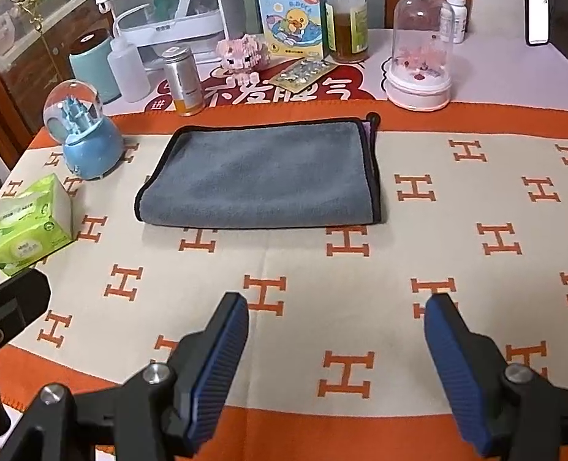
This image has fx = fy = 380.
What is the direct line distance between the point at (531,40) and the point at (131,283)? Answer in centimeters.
88.6 centimeters

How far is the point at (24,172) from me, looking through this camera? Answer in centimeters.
59.4 centimeters

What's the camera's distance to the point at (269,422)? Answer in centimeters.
30.4 centimeters

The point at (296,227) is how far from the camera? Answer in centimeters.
42.2 centimeters

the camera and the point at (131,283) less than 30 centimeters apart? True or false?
false

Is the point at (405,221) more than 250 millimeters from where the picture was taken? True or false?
true

